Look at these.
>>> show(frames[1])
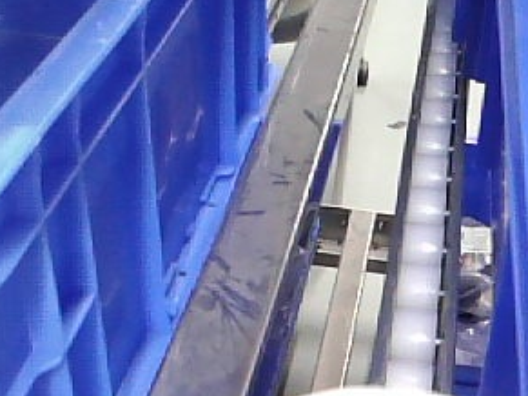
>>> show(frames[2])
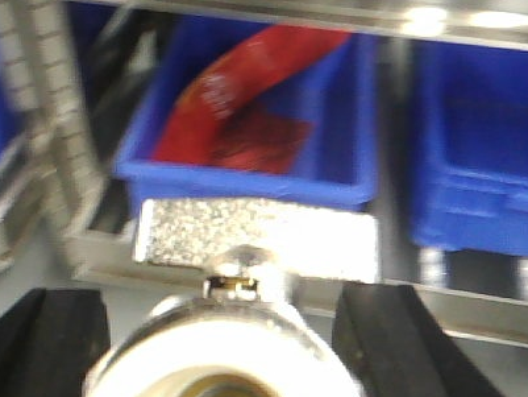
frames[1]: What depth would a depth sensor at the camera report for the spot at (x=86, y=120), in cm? 28.8 cm
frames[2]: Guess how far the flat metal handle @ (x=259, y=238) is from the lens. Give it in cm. 21.2 cm
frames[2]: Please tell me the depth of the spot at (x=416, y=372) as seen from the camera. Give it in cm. 9.7 cm
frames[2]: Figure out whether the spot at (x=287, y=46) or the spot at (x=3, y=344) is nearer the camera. The spot at (x=3, y=344)
